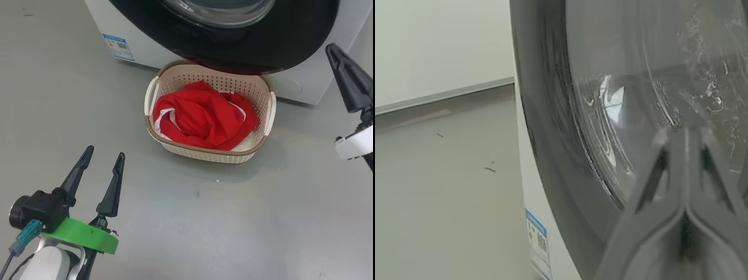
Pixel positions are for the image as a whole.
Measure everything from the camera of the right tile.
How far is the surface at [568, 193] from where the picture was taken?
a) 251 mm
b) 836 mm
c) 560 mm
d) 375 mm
c
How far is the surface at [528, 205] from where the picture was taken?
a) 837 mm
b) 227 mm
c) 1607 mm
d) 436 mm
a
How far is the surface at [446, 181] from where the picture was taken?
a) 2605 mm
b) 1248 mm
b
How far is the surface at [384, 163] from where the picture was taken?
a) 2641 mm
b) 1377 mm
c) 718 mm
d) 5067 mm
b
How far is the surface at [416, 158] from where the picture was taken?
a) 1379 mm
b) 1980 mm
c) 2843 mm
a
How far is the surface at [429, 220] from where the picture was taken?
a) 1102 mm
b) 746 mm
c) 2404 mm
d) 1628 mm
a
